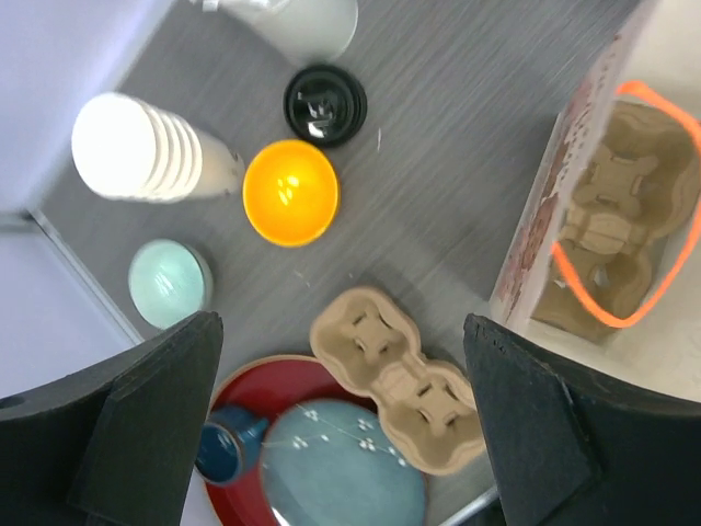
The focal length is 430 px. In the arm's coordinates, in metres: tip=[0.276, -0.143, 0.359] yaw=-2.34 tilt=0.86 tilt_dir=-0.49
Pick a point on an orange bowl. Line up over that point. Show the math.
Orange bowl: at (290, 183)
Going straight down, the gripper lands at: (436, 263)
Offset right in the image ≈ -0.163 m
Offset up in the image ≈ 0.090 m
Image right, in the arm's axes = (cos(yaw), sin(yaw)) = (cos(-2.34), sin(-2.34)) = (-0.696, -0.718)
Image up, in the arm's axes = (-sin(yaw), cos(yaw)) = (0.718, -0.696)
Move = offset right × image right + offset up × image up = -0.163 × (-0.696, -0.718) + 0.090 × (0.718, -0.696) = (0.178, 0.054) m
Goal = tip + move = (0.276, -0.143) + (0.178, 0.054) = (0.454, -0.089) m
Distance to move = √(0.178² + 0.054²) = 0.186 m
Already lined up (within 0.02 m)? 0.186 ≥ 0.02, so no
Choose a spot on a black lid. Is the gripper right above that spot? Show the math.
Black lid: at (324, 104)
Going straight down, the gripper lands at: (436, 263)
Offset right in the image ≈ -0.115 m
Offset up in the image ≈ 0.169 m
Image right, in the arm's axes = (cos(yaw), sin(yaw)) = (cos(-2.34), sin(-2.34)) = (-0.696, -0.718)
Image up, in the arm's axes = (-sin(yaw), cos(yaw)) = (0.718, -0.696)
Move = offset right × image right + offset up × image up = -0.115 × (-0.696, -0.718) + 0.169 × (0.718, -0.696) = (0.201, -0.035) m
Goal = tip + move = (0.276, -0.143) + (0.201, -0.035) = (0.477, -0.178) m
Distance to move = √(0.201² + (-0.035)²) = 0.204 m
Lined up (within 0.02 m)? 0.204 ≥ 0.02, so no
